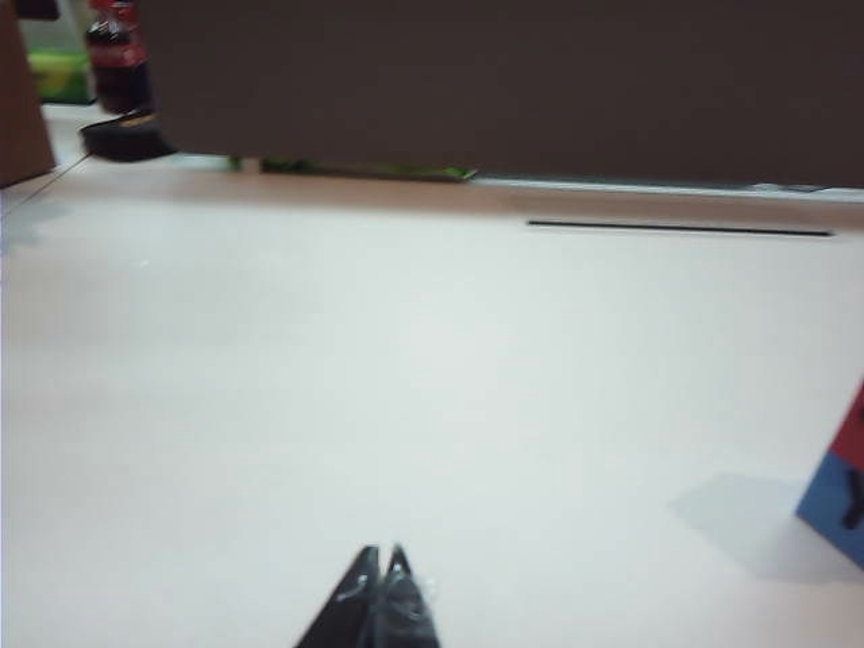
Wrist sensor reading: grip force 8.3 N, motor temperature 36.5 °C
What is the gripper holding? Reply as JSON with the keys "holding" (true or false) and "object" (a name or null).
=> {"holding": false, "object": null}
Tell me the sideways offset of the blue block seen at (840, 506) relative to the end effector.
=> 205 mm to the right
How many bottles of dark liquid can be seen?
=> One
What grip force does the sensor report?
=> 8.3 N
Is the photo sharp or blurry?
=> Somewhat blurry
